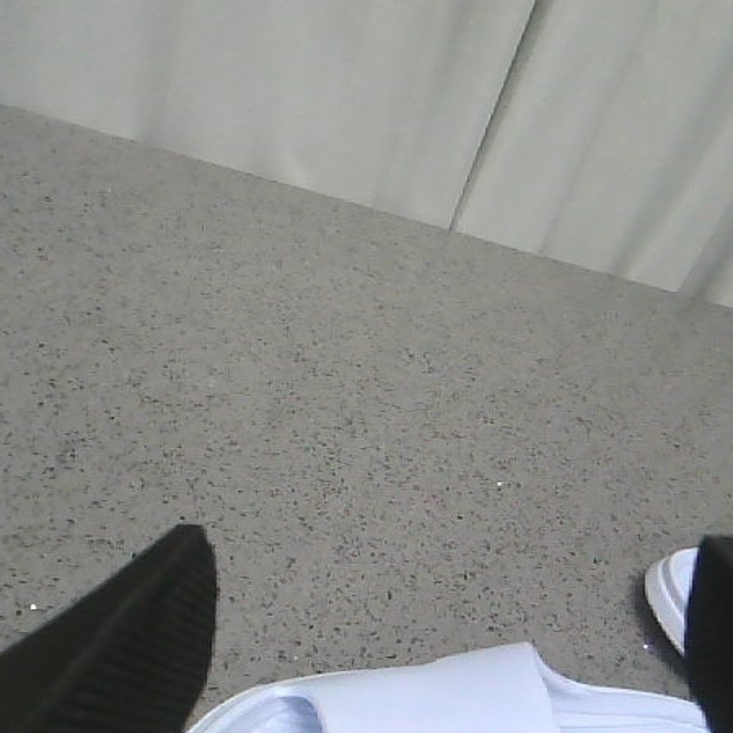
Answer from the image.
side shift to align with the slipper located at (486, 715)	Right: 10 mm.
Wrist-cam up/down from the gripper axis toward the slipper located at (486, 715)	Down.
forward gripper travel left to the slipper located at (486, 715)	109 mm.
